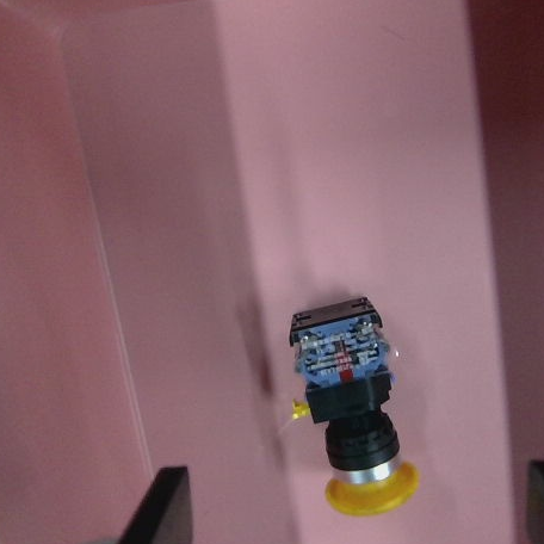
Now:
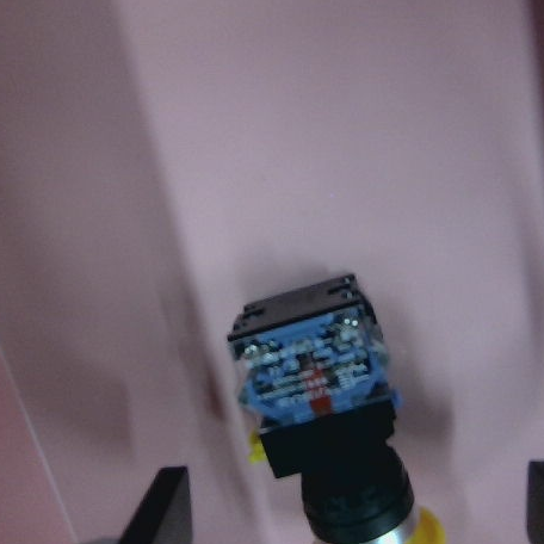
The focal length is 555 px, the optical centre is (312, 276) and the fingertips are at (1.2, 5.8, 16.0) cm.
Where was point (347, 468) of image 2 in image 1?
[359, 419]
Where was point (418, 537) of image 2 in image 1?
[400, 475]
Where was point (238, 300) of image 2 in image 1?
[290, 311]
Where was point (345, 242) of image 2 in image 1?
[362, 276]
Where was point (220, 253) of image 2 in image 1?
[281, 280]
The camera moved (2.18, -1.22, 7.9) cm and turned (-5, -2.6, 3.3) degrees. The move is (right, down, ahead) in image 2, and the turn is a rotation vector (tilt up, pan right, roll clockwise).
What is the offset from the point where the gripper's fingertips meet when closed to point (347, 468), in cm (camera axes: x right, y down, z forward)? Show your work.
Match in image 1: (359, 419)
Lens distortion: small
Without the rotation = (359, 419) rotated by (5, 2.6, -3.3) degrees = (390, 365)
Parallax in y = 365 - 468 = -103 px
Pixels from centre = 365 - 276 = 89 px
Depth = (focal length * move down - pixels from centre * move ahead) / parallax = (555 * (-1.22) - 89 * 7.9) / (-103) = (-677.1 - 703.1) / (-103) = -1380.2 / (-103) = 13.4 cm
Right of the camera = (x - centre x) * depth / focal length = (347 - 312) * 13.4 / 555 = 0.8 cm
Down from the camera = (y - centre y) * depth / focal length = (468 - 276) * 13.4 / 555 = 4.6 cm
From the fingertips = (right, down, depth) - fingertips = (0.8, 4.6, 13.4) - (1.2, 5.8, 16.0) = (-0.4, -1.2, -2.6) cm
Between the fingers? maybe
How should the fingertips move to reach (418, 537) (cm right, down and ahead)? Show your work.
Match in image 1: (400, 475)
Lens distortion: small
Without the rotation = (400, 475) rotated by (5, 2.6, -3.3) degrees = (433, 417)
Parallax in y = 417 - 537 = -120 px
Pixels from centre = 417 - 276 = 141 px
Depth = (focal length * move down - pixels from centre * move ahead) / parallax = (555 * (-1.22) - 141 * 7.9) / (-120) = (-677.1 - 1113.9) / (-120) = -1791 / (-120) = 14.9 cm
Right of the camera = (x - centre x) * depth / focal length = (418 - 312) * 14.9 / 555 = 2.8 cm
Down from the camera = (y - centre y) * depth / focal length = (537 - 276) * 14.9 / 555 = 7.0 cm
From the fingertips = (right, down, depth) - fingertips = (2.8, 7.0, 14.9) - (1.2, 5.8, 16.0) = (1.6, 1.2, -1.1) cm
Between the fingers? maybe
